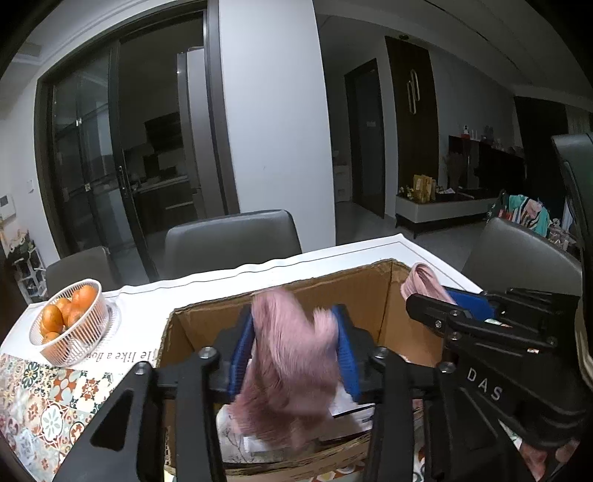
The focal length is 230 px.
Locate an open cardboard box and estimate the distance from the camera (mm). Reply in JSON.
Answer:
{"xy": [333, 278], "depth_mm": 217}

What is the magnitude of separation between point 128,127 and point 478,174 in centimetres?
514.9

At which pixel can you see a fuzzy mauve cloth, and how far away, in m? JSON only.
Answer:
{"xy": [292, 363], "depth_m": 0.101}

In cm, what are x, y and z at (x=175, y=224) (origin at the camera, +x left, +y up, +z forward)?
(171.2, 39.3, 296.2)

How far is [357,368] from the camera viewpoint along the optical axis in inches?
2.83

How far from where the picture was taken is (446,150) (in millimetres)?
2183

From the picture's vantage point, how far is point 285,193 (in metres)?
1.322

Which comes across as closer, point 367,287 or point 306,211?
point 367,287

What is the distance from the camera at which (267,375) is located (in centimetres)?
10.2

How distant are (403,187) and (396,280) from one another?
242.2cm

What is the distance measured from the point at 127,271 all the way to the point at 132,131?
98.24 inches

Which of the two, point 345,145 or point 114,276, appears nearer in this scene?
point 114,276

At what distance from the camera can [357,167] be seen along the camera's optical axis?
3.184m

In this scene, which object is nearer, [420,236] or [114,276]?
[114,276]

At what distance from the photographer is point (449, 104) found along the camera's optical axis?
191.9 cm

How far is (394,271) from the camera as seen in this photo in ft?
0.739

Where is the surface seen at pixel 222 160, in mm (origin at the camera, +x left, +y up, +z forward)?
(404, 517, 1169)

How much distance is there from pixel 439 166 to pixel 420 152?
14.65 inches

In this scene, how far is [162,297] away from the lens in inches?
18.05
